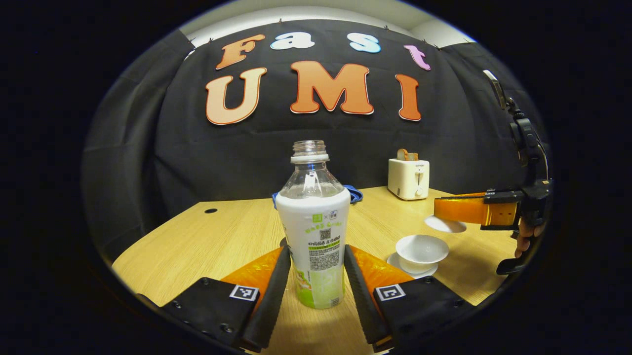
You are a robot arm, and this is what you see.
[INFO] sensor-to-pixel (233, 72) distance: 0.490 m
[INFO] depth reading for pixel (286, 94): 0.534 m
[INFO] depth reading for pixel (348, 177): 0.684 m
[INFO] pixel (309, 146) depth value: 0.113 m
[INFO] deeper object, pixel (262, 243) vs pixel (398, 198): pixel (398, 198)
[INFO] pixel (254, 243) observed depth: 0.298 m
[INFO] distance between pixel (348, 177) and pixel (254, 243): 0.506 m
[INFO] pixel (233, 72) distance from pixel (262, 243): 0.790 m
